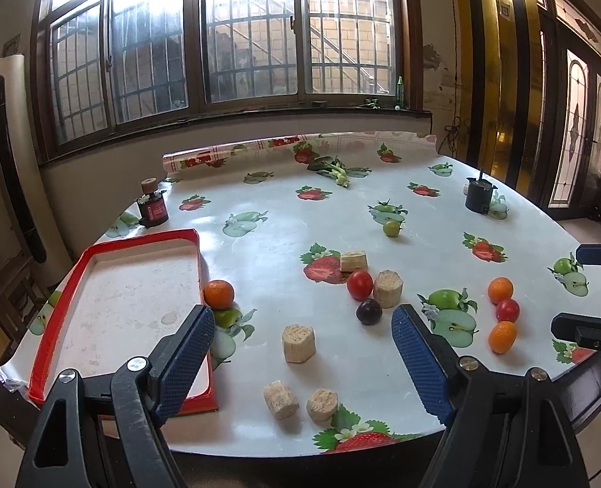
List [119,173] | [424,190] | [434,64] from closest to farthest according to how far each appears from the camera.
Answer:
[424,190] → [434,64] → [119,173]

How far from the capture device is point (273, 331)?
0.276 metres

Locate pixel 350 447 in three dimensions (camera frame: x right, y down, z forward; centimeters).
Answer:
(3.5, 14.4, 14.9)

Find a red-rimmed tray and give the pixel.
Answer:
(68, 295)

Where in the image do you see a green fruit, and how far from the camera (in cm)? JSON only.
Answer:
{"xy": [391, 227], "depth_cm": 41.6}

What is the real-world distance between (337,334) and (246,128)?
55.62 inches

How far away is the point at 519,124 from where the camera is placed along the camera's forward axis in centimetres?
106.1

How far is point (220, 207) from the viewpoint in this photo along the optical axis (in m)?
0.552

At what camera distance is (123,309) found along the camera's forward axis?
29.0cm

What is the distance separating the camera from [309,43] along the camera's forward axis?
1.280 metres

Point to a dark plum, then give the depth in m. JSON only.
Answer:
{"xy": [369, 311], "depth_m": 0.269}

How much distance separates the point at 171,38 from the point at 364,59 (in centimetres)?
126.3

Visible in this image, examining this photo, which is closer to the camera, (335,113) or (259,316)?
(259,316)

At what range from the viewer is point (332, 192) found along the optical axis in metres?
0.591

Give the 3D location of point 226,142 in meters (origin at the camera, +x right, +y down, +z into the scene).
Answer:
(-0.426, -0.580, 1.447)

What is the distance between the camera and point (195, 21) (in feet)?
3.664

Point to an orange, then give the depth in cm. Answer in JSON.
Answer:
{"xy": [217, 293], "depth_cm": 29.2}

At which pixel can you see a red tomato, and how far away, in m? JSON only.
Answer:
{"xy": [358, 284], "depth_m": 0.300}

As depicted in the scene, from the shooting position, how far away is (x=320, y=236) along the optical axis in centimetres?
43.4

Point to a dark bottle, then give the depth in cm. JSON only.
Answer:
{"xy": [154, 209], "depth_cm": 48.4}

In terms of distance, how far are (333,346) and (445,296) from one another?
158 mm

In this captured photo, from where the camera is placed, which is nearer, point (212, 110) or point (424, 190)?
point (424, 190)

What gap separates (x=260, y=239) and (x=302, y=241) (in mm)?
69
